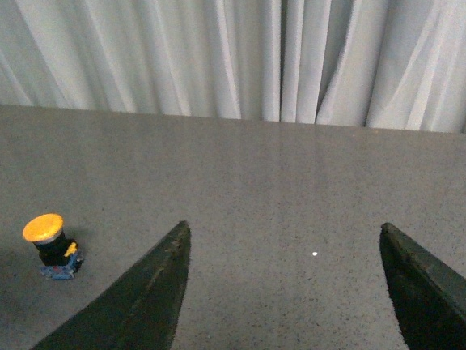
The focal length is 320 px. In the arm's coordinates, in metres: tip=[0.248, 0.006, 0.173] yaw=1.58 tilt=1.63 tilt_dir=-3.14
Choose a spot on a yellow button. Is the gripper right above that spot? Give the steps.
Yellow button: pixel (47, 224)
Going straight down, the gripper lands: below the image
Gap right in the image: about -0.239 m
Gap up in the image: about 0.192 m
Image right, in the arm's axes = (cos(yaw), sin(yaw)) = (cos(1.58), sin(1.58)) = (-0.009, 1.000)
Image up, in the arm's axes = (-sin(yaw), cos(yaw)) = (-1.000, -0.009)
Move = gap right * image right + gap up * image up = -0.239 * (-0.009, 1.000) + 0.192 * (-1.000, -0.009) = (-0.190, -0.241) m
New position = tip + move = (0.248, 0.006) + (-0.190, -0.241) = (0.058, -0.235) m
Distance to move = sqrt((-0.190)^2 + (-0.241)^2) = 0.307 m
Lined up (within 0.02 m)? 0.307 >= 0.02, so no
